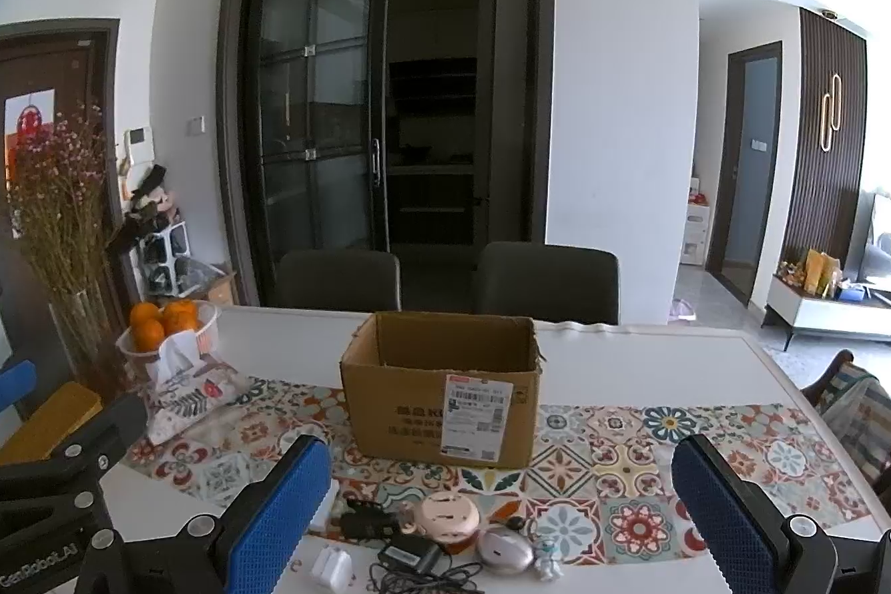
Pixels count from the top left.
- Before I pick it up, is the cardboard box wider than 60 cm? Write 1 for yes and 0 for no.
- 0
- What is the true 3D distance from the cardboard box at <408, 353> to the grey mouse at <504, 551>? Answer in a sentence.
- It comes to 33.2 cm.
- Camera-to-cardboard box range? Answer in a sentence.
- I'd estimate 60.9 cm.
